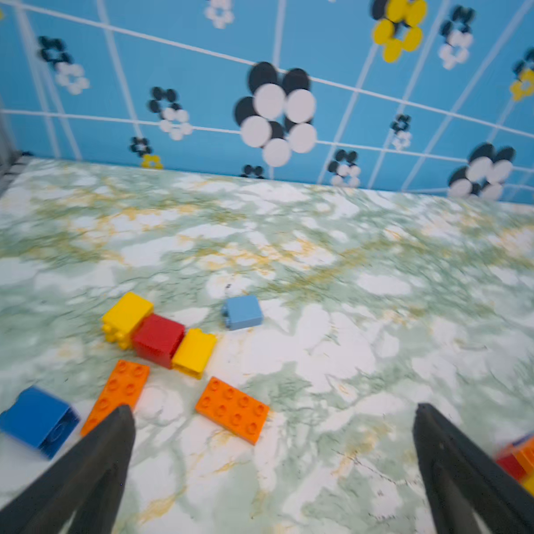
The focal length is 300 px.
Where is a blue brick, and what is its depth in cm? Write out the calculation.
Pixel: (41, 419)
Opposite edges: (13, 405), (67, 436)
Size in the image = √((67 - 13)² + (436 - 405)²) = 62 px
Actual size ≈ 4.9 cm
Distance = focal length · actual size / size in the image = 300 · 4.9 / 62 = 23.7 cm
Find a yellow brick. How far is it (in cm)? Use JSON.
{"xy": [192, 354], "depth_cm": 30.5}
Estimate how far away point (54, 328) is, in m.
0.31
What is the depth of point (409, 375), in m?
0.35
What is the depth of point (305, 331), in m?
0.37
